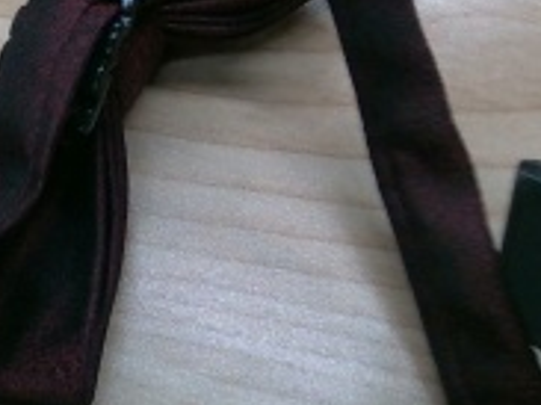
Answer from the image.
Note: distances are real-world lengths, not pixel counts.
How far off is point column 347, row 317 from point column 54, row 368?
4.7 centimetres
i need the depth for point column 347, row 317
11.0 centimetres
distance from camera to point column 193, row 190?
11.5 centimetres
